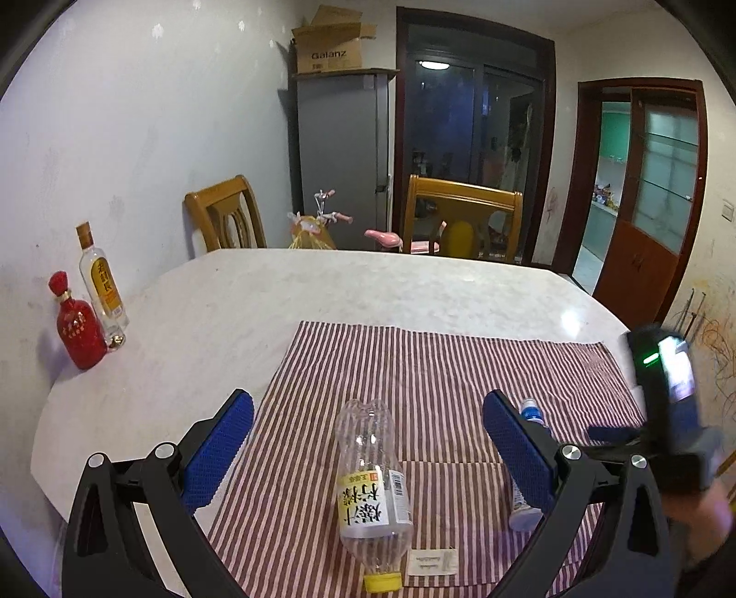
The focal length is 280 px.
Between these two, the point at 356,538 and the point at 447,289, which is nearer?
the point at 356,538

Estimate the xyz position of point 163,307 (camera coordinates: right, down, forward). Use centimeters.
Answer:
(-46.6, -0.8, 53.1)

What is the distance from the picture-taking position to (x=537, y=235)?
2.43 meters

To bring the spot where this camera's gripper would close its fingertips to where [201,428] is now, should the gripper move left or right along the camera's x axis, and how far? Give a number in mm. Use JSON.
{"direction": "left", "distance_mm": 57}

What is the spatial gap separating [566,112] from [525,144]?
61.1cm

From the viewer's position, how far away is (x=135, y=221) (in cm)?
56.8

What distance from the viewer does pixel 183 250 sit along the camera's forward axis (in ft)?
2.68

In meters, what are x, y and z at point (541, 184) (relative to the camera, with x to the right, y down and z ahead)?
(1.679, -1.220, 2.148)

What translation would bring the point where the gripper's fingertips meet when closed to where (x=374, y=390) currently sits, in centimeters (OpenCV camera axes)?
(1.0, 7.2, 24.3)

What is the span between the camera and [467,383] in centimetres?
38.0

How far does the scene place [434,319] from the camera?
51.2cm

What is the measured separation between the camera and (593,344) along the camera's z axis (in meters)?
0.45

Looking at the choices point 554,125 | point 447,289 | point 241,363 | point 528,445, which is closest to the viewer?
point 528,445

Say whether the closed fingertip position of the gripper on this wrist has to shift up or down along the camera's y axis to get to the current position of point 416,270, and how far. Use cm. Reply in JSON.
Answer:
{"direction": "up", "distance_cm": 13.4}

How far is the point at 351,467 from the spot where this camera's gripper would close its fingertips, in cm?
14.3

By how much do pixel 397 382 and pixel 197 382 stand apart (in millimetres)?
302

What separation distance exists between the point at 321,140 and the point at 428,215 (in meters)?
1.06

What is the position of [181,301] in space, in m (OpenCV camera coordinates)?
(-0.428, -0.022, 0.553)

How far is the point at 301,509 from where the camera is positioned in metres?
0.23

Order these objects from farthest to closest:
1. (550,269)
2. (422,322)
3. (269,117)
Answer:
(550,269), (269,117), (422,322)

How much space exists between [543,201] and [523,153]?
52.6 cm

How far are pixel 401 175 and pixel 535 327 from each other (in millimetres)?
2168

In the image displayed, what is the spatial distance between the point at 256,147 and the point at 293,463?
1.45 meters

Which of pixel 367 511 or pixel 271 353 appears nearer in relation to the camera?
pixel 367 511

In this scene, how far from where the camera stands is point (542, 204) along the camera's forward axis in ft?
7.40

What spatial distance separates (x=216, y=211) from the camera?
89.7cm

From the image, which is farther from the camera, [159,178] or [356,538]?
[159,178]
